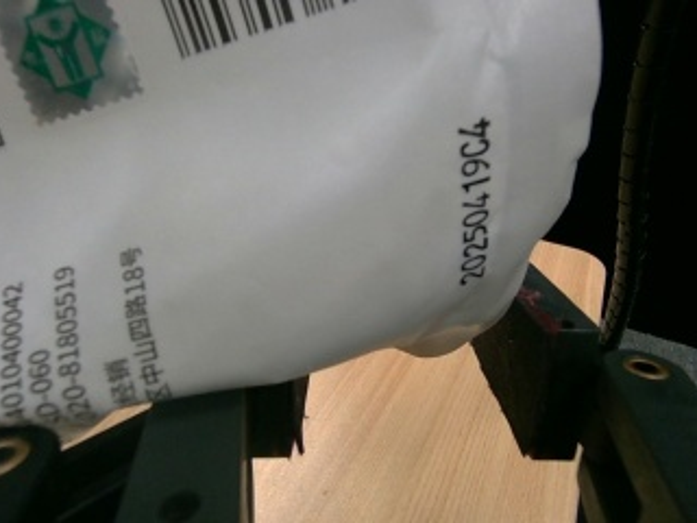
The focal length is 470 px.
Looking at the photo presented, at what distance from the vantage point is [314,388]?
24.5 cm

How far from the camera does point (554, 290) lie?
0.083 m

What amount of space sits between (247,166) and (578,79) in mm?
44

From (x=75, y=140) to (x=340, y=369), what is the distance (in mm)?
210

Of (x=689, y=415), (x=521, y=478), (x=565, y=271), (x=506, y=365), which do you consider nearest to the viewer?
(x=689, y=415)

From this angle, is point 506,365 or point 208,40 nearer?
point 208,40

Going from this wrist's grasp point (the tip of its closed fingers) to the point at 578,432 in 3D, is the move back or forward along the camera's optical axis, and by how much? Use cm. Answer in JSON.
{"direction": "back", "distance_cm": 3.7}

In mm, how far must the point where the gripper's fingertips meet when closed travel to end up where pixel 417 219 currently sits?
54

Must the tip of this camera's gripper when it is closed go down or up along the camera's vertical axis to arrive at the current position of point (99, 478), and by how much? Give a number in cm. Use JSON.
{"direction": "down", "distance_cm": 2.1}

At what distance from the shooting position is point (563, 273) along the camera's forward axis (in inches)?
13.32

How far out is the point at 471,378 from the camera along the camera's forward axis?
254 mm

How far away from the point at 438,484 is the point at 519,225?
0.561 ft

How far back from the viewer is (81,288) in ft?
0.202

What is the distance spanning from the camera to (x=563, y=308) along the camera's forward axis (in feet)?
0.254

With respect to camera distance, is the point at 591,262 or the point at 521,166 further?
the point at 591,262

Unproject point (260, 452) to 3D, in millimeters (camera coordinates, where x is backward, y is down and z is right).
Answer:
(-72, 29, -14)

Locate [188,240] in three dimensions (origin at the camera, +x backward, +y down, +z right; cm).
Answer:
(-6.0, -0.3, -2.0)

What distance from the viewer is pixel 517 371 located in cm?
8.2

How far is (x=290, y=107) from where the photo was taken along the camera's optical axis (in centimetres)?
6.0

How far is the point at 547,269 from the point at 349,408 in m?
0.191

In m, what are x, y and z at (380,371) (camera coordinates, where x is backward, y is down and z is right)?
(-0.256, 0.060, 0.017)

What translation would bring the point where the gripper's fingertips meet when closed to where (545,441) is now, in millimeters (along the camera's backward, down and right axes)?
(36, 22, 23)

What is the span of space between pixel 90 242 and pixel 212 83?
26mm

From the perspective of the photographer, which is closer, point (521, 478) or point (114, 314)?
point (114, 314)

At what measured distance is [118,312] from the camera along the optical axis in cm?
6.1

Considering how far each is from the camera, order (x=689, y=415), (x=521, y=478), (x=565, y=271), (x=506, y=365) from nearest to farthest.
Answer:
(x=689, y=415) → (x=506, y=365) → (x=521, y=478) → (x=565, y=271)
